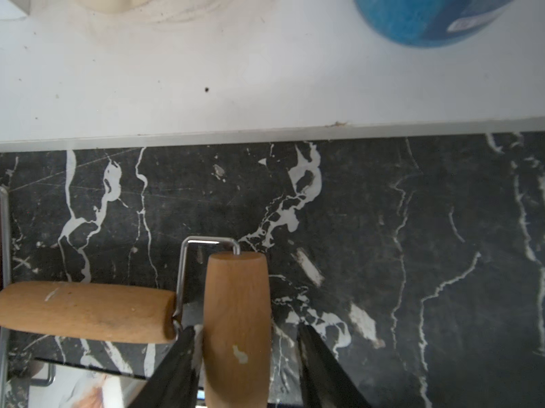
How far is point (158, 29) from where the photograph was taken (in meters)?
0.113

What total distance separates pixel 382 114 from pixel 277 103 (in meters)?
0.047

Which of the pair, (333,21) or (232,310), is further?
(333,21)

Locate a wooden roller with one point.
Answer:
(237, 317)

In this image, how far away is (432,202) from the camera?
120mm

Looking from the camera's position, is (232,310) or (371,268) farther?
(371,268)

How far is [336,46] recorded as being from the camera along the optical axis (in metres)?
0.109

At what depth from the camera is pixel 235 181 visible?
0.123m

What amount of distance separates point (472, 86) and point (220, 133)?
0.113 metres

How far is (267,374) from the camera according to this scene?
90 mm

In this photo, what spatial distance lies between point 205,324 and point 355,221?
84 mm

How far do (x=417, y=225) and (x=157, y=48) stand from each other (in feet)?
0.508

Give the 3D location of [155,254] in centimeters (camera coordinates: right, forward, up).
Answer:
(-6.6, 12.2, -2.7)

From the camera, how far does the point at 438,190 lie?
4.74 inches

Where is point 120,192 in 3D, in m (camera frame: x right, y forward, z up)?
(-0.089, 0.125, 0.006)

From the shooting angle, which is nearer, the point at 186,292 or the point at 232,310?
the point at 232,310

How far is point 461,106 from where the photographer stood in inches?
4.28

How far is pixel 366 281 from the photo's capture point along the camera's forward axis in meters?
0.119
